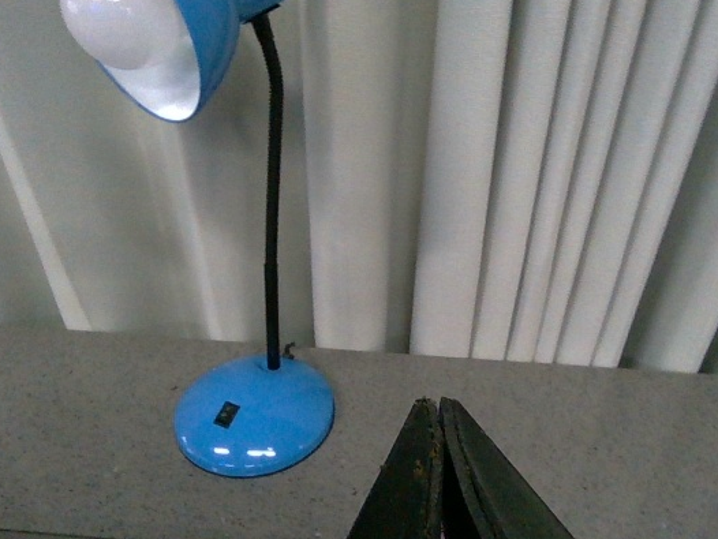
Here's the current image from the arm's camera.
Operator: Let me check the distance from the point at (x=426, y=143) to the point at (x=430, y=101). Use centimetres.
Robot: 3.4cm
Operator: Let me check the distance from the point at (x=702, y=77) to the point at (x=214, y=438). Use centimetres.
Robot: 45.9cm
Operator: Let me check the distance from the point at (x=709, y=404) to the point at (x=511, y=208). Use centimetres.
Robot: 27.8cm
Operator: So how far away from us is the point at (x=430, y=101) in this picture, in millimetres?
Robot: 454mm
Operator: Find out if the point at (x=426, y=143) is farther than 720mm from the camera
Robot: no
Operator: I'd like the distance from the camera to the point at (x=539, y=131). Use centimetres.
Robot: 41.3cm
